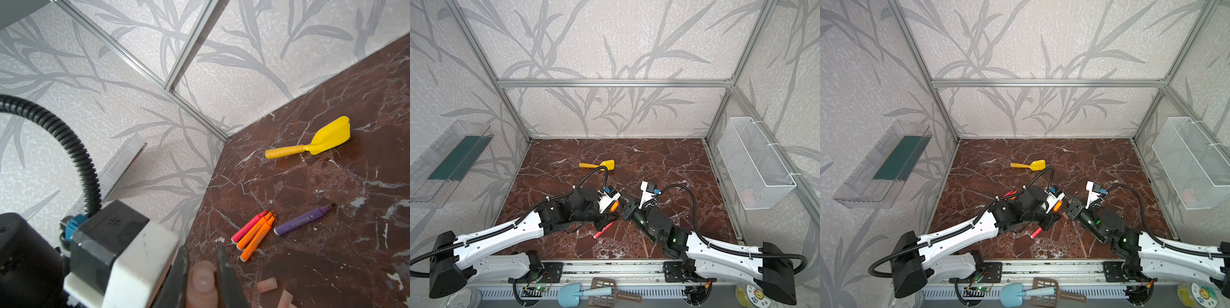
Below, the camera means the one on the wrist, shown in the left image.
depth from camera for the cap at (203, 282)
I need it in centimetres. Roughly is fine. ~7 centimetres
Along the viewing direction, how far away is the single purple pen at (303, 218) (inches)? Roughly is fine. ~13 inches
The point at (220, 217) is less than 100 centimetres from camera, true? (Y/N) Y
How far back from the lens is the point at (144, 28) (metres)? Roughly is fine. ~0.66 metres
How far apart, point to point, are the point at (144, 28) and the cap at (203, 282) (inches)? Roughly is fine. ~32 inches
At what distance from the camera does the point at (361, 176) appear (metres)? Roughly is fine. ~0.30 metres
